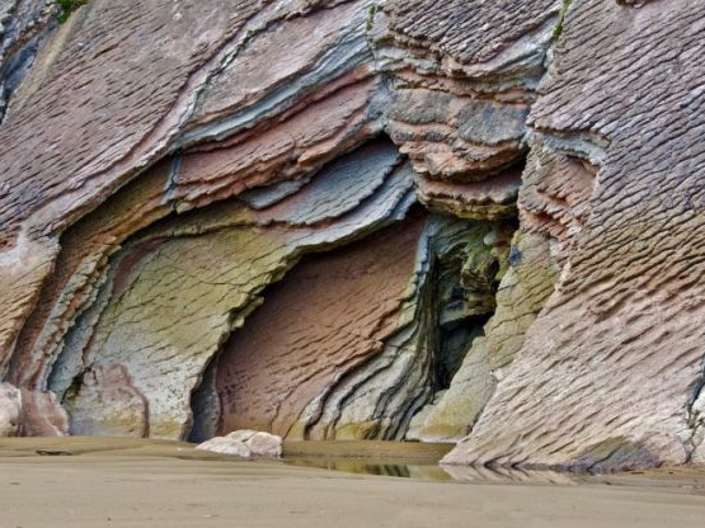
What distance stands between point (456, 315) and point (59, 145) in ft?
15.9

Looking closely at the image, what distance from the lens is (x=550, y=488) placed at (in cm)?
643

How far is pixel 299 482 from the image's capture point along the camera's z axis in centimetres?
617

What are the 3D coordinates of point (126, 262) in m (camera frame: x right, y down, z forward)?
(-2.55, -0.02, 13.77)

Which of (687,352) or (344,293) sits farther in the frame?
(344,293)

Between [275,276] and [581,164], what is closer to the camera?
[581,164]

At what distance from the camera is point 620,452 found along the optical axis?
8.28 meters

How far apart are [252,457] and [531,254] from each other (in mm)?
3416

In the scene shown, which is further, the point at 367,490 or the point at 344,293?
the point at 344,293

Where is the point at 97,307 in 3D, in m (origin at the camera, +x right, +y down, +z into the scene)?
(-2.83, 0.49, 13.57)

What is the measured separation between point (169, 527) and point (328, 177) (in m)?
9.51

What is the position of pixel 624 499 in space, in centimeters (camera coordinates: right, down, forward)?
(126, 109, 571)

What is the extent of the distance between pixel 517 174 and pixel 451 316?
216cm

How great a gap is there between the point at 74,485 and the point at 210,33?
8801 millimetres

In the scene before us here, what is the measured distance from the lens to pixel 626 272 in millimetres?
9423

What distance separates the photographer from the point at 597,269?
9.61 m

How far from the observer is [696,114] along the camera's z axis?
32.7ft

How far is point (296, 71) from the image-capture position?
43.0ft

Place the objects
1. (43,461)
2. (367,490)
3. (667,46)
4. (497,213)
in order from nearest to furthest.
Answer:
(367,490) → (43,461) → (667,46) → (497,213)

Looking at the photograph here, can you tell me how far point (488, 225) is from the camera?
43.5 ft

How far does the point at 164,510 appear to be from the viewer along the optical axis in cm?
471

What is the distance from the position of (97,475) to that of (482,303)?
307 inches

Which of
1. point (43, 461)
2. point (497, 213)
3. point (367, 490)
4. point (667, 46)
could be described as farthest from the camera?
point (497, 213)
